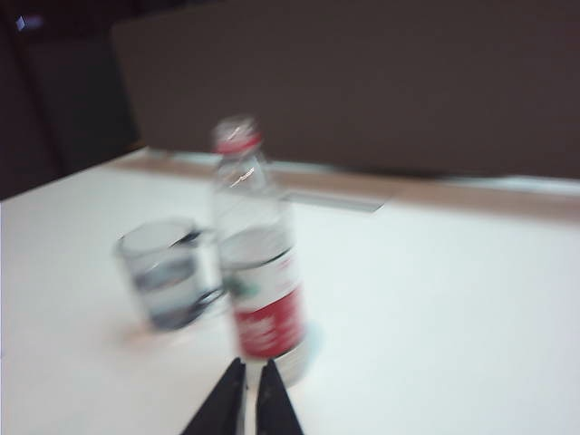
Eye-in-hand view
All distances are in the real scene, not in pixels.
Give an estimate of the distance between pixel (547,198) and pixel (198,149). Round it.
78 cm.

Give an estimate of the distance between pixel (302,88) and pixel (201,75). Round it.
27 cm.

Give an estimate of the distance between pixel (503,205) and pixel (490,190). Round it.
6 cm.

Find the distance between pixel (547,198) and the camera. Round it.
62 cm.

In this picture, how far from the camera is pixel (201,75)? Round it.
93 cm.

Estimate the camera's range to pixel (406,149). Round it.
73 cm.

